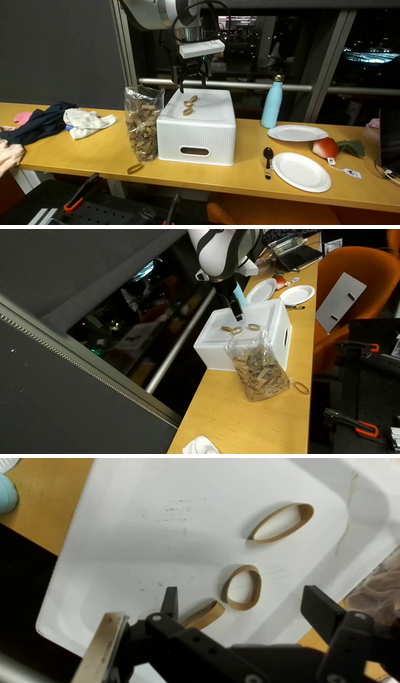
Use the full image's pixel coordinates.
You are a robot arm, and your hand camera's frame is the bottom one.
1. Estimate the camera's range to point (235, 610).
24.7 cm
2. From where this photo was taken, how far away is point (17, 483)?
37.5 cm
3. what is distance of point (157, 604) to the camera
25.5 cm
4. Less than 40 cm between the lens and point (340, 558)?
yep
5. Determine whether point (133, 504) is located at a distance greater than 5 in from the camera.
yep
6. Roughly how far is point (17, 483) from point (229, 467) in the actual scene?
37.3 cm
